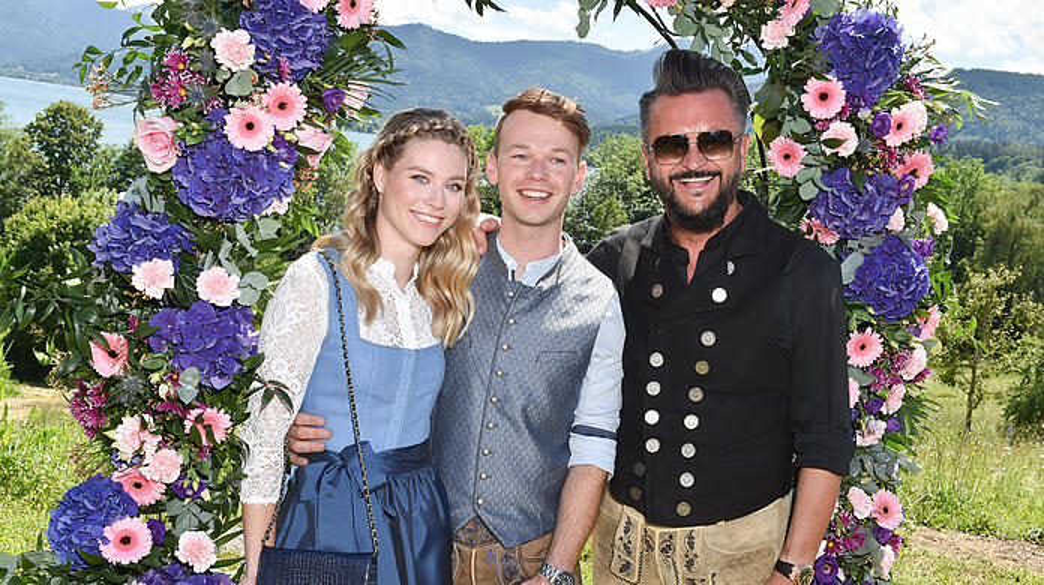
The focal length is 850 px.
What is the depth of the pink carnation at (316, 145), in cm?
353.3
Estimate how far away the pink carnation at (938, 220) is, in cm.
403.5
